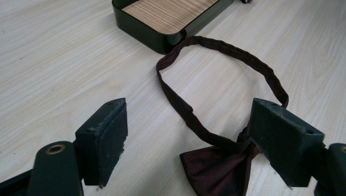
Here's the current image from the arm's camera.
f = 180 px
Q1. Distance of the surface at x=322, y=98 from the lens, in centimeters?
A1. 21.1 cm

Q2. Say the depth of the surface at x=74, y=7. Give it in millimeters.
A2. 245 mm

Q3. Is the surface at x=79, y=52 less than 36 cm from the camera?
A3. yes

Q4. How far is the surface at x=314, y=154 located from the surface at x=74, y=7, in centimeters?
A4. 29.9 cm

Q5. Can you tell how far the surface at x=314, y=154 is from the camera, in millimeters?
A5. 65 mm

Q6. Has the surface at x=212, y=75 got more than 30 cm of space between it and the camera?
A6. no

